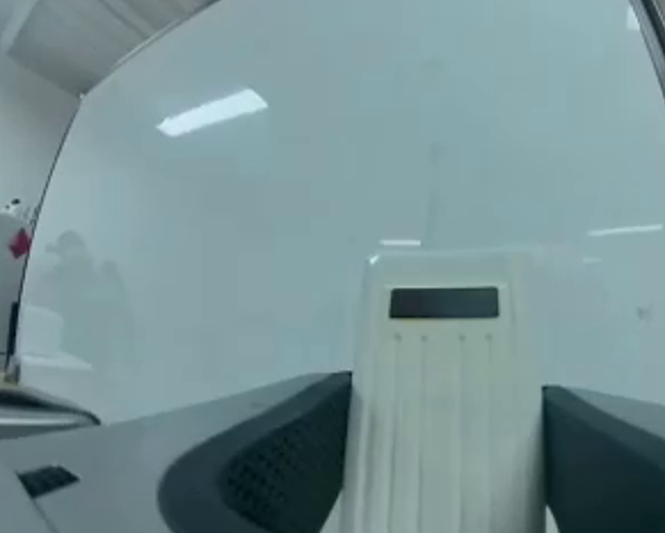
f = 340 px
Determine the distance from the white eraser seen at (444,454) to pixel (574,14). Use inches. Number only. 10.6
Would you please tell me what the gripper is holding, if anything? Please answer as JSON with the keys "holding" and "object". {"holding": true, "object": "a white, ribbed object with a dark rectangle near its top"}
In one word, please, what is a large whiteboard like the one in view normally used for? Writing
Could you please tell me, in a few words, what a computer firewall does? Filters network traffic
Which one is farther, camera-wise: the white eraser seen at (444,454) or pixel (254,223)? pixel (254,223)
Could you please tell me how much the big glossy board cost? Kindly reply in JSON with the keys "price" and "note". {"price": null, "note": "The price can't be told from the photo."}
